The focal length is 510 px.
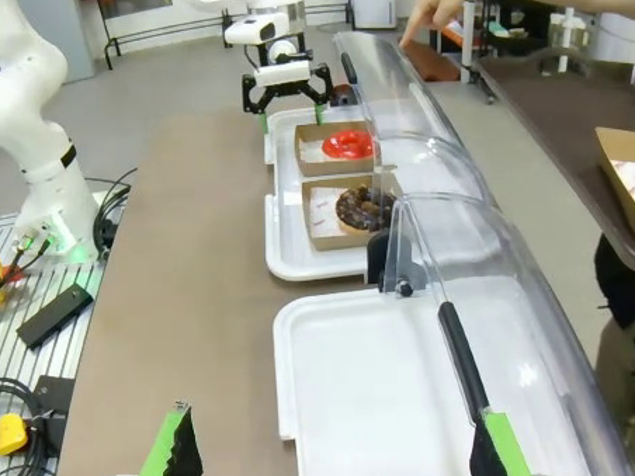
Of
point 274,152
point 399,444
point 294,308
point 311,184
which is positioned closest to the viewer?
point 399,444

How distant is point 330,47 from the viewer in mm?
3618

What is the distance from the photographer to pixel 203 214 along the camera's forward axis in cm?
78.0

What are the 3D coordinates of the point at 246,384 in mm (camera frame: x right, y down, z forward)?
(-78, 160, 542)

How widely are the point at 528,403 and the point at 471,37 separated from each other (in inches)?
116.15

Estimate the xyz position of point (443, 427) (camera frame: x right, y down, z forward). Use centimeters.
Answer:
(12.7, 18.9, 47.8)

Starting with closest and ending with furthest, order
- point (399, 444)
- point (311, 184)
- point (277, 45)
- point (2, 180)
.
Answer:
point (399, 444)
point (277, 45)
point (311, 184)
point (2, 180)

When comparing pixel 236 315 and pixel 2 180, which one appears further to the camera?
pixel 2 180

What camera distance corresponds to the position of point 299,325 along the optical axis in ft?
1.92

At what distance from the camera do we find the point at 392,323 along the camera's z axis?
0.58 meters

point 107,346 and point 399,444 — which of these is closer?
point 399,444

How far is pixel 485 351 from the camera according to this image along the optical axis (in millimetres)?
543

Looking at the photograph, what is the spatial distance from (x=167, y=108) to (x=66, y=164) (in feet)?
7.60

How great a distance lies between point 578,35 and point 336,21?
1.99m

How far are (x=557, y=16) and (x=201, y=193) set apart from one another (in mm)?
2960

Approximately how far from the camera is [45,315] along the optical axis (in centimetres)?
82.5

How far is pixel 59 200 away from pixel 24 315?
0.23 meters

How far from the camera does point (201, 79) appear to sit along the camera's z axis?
338.8cm

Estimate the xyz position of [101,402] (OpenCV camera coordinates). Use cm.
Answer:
(-25.0, 18.6, 53.1)

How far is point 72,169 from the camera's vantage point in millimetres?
915

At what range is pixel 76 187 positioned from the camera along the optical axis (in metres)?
0.93

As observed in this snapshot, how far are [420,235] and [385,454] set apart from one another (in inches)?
8.69

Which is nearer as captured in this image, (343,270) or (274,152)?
(343,270)
